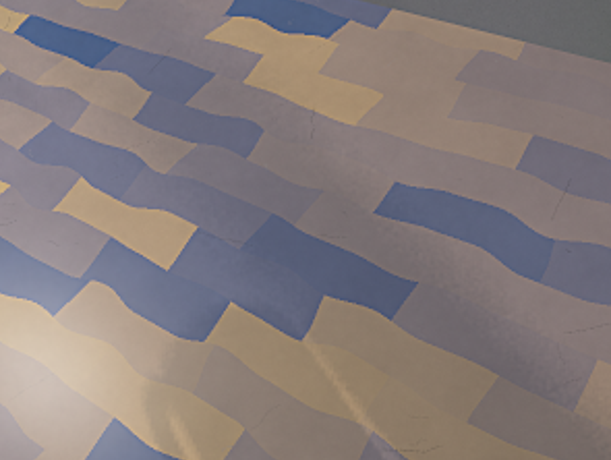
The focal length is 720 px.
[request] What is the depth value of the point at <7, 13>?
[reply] 0.653 metres
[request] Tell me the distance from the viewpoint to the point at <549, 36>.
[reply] 1.910 metres
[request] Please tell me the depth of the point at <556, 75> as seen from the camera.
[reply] 0.495 metres
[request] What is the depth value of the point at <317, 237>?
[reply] 0.445 metres
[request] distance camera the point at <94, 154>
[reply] 0.523 metres
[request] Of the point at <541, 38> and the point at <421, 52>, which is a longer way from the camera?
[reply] the point at <541, 38>
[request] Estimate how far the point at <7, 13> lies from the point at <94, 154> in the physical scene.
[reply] 0.220 metres
